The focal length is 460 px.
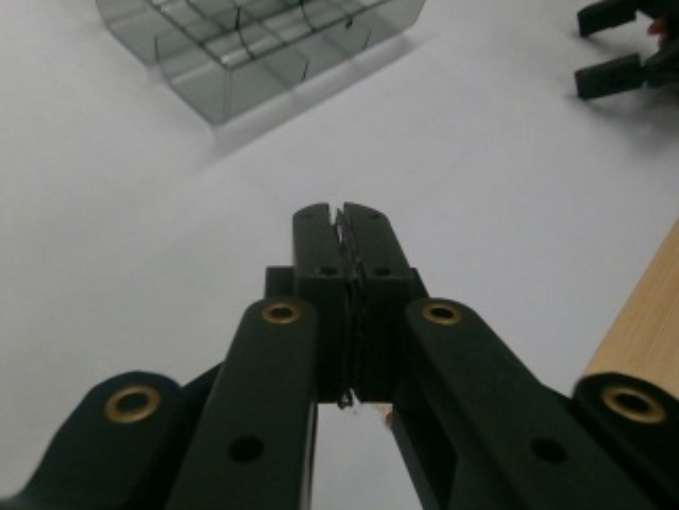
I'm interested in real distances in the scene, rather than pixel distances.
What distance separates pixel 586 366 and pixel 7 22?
37.4 centimetres

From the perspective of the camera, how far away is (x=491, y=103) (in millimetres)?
334

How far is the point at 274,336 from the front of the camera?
0.234 feet

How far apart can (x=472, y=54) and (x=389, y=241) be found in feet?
1.032

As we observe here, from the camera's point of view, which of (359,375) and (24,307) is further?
(24,307)

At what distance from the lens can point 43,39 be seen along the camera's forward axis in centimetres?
25.7

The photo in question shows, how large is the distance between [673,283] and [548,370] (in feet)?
0.404

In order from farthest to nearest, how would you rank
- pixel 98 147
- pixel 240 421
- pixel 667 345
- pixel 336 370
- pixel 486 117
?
pixel 486 117 → pixel 667 345 → pixel 98 147 → pixel 336 370 → pixel 240 421

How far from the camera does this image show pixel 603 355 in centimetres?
24.4

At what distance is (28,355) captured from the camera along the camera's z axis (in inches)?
6.59

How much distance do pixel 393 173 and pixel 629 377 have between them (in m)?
0.216

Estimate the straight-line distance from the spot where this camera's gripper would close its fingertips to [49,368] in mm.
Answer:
132

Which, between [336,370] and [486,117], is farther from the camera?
[486,117]

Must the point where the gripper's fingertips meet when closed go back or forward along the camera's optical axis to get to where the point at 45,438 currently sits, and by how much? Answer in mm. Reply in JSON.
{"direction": "forward", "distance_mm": 43}

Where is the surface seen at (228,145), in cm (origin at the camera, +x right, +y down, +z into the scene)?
(-6.2, -6.0, 25.0)

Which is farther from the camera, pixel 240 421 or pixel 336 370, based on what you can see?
pixel 336 370

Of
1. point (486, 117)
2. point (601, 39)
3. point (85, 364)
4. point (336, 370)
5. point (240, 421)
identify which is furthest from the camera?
point (601, 39)

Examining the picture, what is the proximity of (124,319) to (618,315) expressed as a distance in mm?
253

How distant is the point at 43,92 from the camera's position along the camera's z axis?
0.236 meters

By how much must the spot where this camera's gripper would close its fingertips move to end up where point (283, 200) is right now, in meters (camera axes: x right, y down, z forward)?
(-0.031, -0.030, 0.128)

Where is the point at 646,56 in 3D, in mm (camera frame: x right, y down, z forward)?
(273, -177, 430)

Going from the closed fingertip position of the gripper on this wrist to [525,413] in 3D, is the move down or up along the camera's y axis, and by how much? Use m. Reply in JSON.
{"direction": "down", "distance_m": 0.017}

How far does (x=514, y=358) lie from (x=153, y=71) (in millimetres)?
269

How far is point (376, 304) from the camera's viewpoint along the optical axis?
0.284ft

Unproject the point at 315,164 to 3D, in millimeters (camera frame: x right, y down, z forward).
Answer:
(-14, -51, 259)

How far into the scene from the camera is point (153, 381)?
62mm

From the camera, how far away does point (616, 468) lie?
0.051 meters
